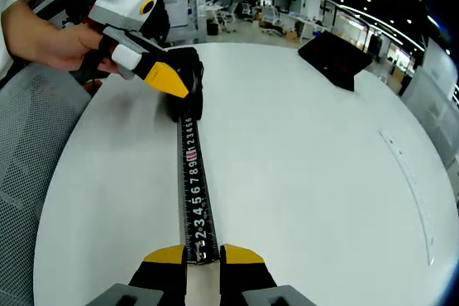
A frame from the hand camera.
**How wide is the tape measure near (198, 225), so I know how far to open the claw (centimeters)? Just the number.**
2.4

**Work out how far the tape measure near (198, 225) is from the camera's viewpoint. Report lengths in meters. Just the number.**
0.130

